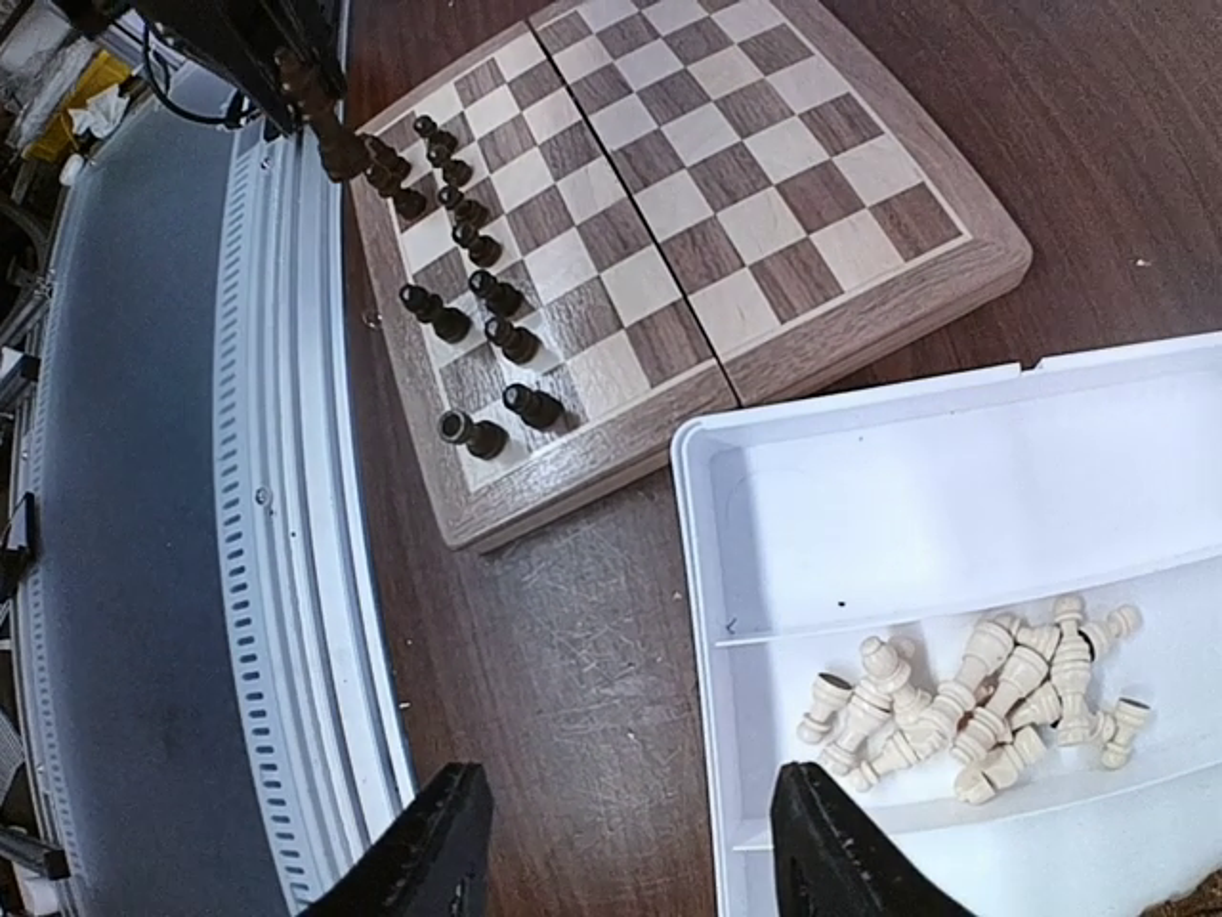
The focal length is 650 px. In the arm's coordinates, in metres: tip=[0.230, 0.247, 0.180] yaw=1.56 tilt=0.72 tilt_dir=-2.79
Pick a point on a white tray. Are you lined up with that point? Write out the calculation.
White tray: pixel (919, 507)
Where the gripper would land, going straight down: (753, 684)
Error right in the image ≈ 0.070 m
Error up in the image ≈ 0.067 m
Image right, in the arm's axes = (cos(yaw), sin(yaw)) = (cos(1.56), sin(1.56)) = (0.011, 1.000)
Image up, in the arm's axes = (-sin(yaw), cos(yaw)) = (-1.000, 0.011)
Move = error right * image right + error up * image up = 0.070 * (0.011, 1.000) + 0.067 * (-1.000, 0.011) = (-0.066, 0.071) m
Goal = tip + move = (0.230, 0.247) + (-0.066, 0.071) = (0.164, 0.318) m
Length of the move = sqrt((-0.066)^2 + 0.071^2) = 0.097 m
Lined up (within 0.02 m)? 0.097 >= 0.02, so no
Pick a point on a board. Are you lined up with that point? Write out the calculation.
Board: pixel (732, 218)
Where the gripper would land, going straight down: (753, 684)
Error right in the image ≈ 0.007 m, after correcting for the viewing angle (in raw pixels, the point is left of the landing spot)
Error up in the image ≈ 0.194 m
Image right, in the arm's axes = (cos(yaw), sin(yaw)) = (cos(1.56), sin(1.56)) = (0.011, 1.000)
Image up, in the arm's axes = (-sin(yaw), cos(yaw)) = (-1.000, 0.011)
Move = error right * image right + error up * image up = 0.007 * (0.011, 1.000) + 0.194 * (-1.000, 0.011) = (-0.194, 0.009) m
Goal = tip + move = (0.230, 0.247) + (-0.194, 0.009) = (0.036, 0.256) m
Length of the move = sqrt((-0.194)^2 + 0.009^2) = 0.194 m
Lined up (within 0.02 m)? 0.194 >= 0.02, so no
